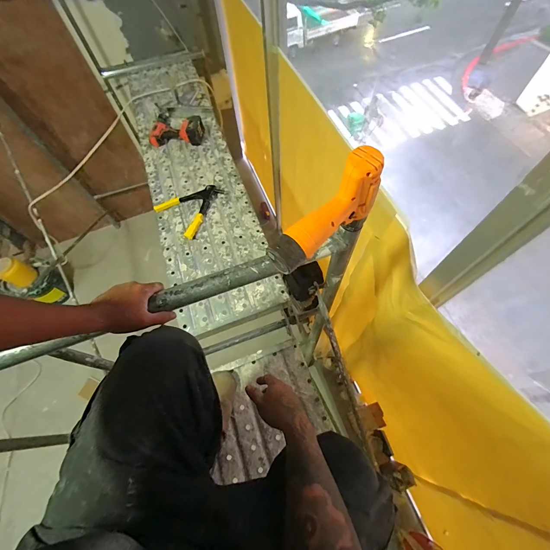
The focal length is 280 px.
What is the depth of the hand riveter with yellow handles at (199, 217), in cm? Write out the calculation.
Edge pixels: (217, 187), (184, 237)
Actual span ≈ 24.0 cm
Span in the image = sqrt((217 - 184)^2 + (237 - 187)^2) = 60 px
Distance = focal length * actual span / span in the image = 280 * 24.0 / 60 = 112.0 cm
